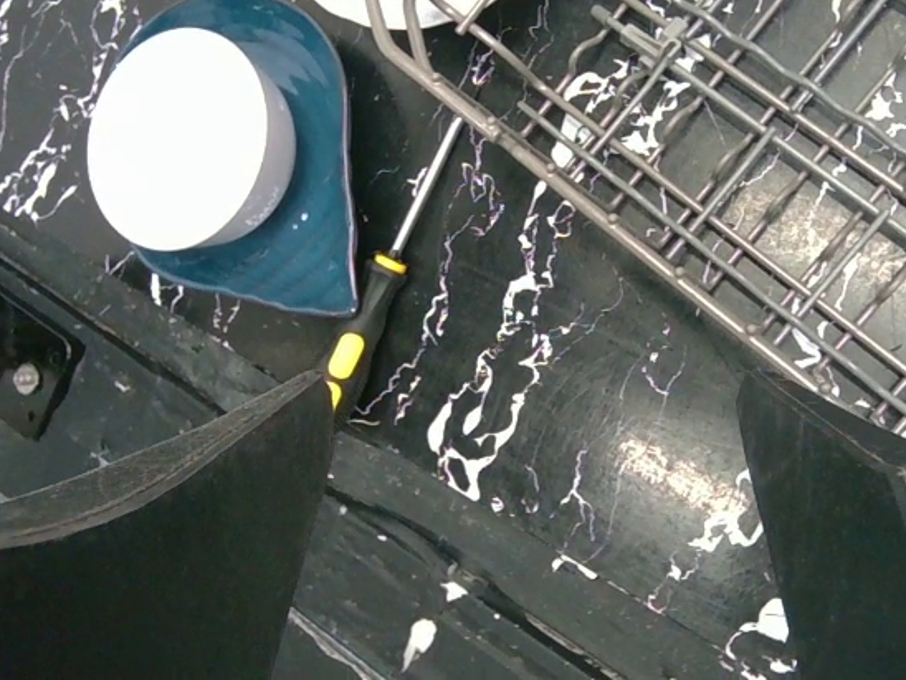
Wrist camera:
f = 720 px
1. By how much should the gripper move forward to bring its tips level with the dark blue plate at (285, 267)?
The dark blue plate at (285, 267): 17.1 cm.
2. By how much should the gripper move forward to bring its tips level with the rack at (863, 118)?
The rack at (863, 118): 16.3 cm.
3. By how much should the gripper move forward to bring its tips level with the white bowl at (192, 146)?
The white bowl at (192, 146): 19.9 cm.
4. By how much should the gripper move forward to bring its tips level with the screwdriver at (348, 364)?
The screwdriver at (348, 364): 11.9 cm.
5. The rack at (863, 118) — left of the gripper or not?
no
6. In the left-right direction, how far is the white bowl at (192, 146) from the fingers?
Roughly 16.9 cm to the left for the white bowl at (192, 146).
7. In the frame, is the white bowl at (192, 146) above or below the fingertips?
The white bowl at (192, 146) appears above the fingertips in the frame.
